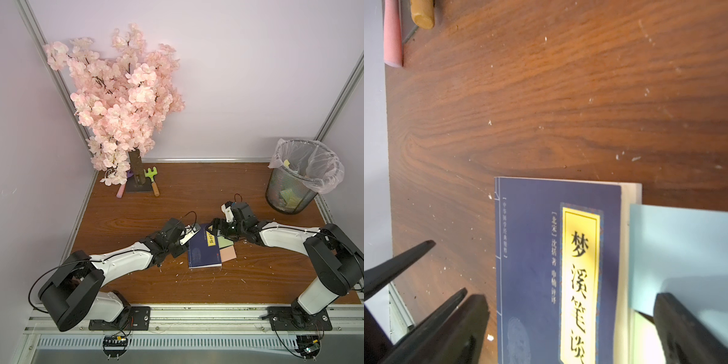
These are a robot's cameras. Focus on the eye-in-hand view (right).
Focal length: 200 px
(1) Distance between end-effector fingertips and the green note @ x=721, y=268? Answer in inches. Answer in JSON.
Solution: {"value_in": 2.8}
